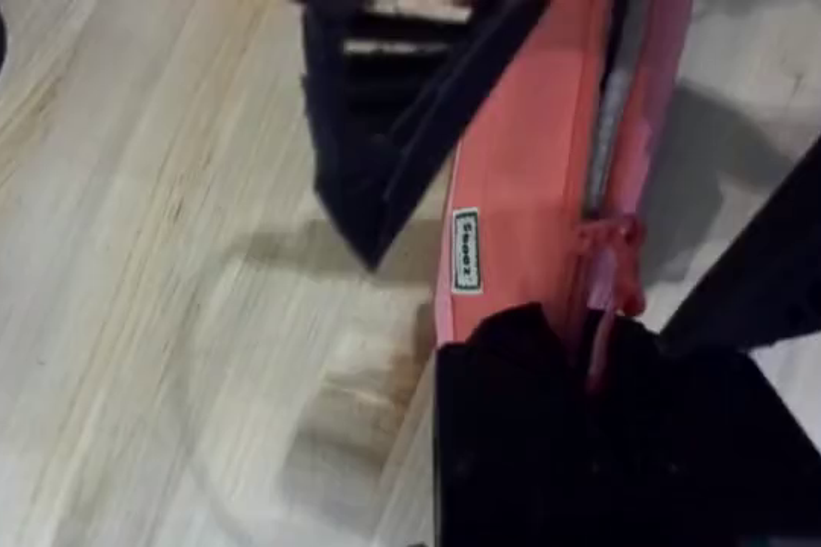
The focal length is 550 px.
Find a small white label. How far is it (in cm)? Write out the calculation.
Position in the image: (467, 272)
Opposite edges: (466, 208), (466, 294)
Apparent size = 294 - 208 = 86 px
True size ≈ 3.2 cm
Depth = focal length × true size / apparent size = 550 × 3.2 / 86 = 20.5 cm
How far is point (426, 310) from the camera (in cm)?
28.0
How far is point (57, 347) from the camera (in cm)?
27.6
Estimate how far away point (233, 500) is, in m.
0.275
